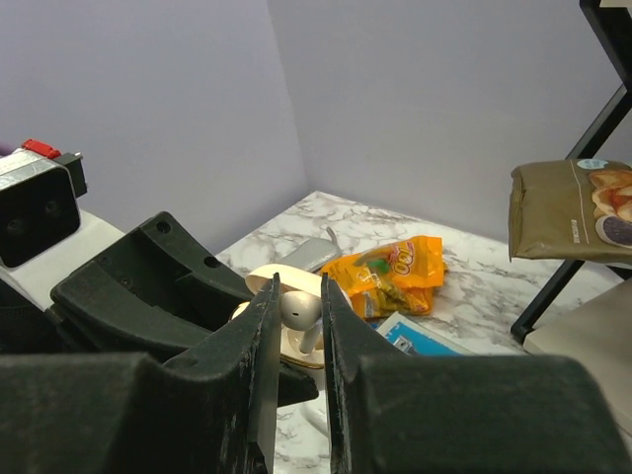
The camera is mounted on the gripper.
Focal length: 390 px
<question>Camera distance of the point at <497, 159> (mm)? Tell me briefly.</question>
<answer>Around 673 mm.</answer>
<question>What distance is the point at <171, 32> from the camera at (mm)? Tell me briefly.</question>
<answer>It's 702 mm away.</answer>
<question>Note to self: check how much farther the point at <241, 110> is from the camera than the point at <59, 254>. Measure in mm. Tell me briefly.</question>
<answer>It's 658 mm deeper.</answer>
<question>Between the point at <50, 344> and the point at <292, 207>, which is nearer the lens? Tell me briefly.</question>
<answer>The point at <50, 344> is closer to the camera.</answer>
